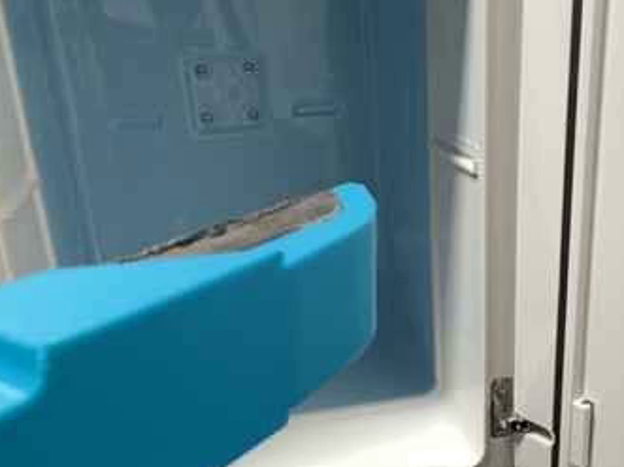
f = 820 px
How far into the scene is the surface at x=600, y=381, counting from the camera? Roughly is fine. Approximately 35 cm.
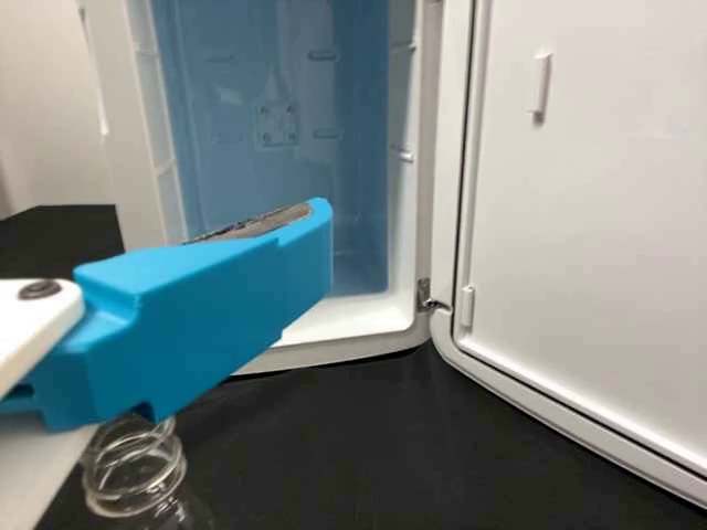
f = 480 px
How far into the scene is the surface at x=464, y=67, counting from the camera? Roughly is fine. Approximately 35 cm.
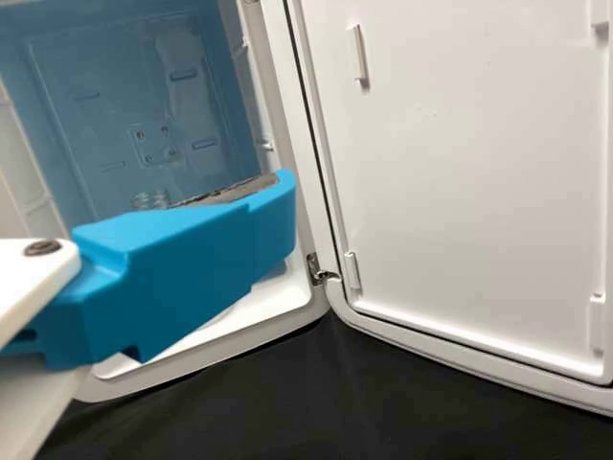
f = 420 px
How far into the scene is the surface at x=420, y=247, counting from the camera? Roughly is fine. Approximately 31 cm.
